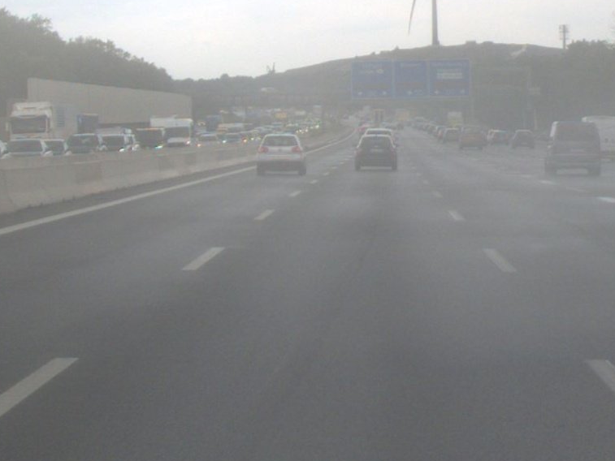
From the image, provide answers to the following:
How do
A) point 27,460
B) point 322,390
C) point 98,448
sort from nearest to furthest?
point 27,460 → point 98,448 → point 322,390

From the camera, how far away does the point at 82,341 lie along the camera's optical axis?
19563mm

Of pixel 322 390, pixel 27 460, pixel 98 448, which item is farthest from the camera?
pixel 322 390

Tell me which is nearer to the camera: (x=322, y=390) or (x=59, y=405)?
(x=59, y=405)

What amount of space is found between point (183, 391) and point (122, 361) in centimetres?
189

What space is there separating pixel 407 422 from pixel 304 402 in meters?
1.12

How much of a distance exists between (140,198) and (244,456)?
47.3 meters

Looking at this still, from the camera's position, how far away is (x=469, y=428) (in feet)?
45.2

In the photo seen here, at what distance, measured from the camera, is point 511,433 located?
1368 cm

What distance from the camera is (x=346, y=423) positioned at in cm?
1424

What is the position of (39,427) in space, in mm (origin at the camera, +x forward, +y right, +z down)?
(13958, -1332, 974)

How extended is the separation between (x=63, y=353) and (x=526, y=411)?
15.6 ft

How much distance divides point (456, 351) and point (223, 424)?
5.01 metres

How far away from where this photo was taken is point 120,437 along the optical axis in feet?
45.7

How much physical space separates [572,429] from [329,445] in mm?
1452

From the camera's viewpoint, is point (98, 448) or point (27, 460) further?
point (98, 448)

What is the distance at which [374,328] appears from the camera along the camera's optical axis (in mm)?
20804

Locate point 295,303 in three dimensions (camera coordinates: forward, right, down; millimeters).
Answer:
(24013, -105, 620)

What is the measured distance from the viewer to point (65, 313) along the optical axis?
2248 cm

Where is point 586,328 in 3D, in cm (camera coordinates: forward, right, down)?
(2080, 209, 73)

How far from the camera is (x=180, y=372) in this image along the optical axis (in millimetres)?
17257

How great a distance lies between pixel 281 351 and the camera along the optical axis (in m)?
18.9
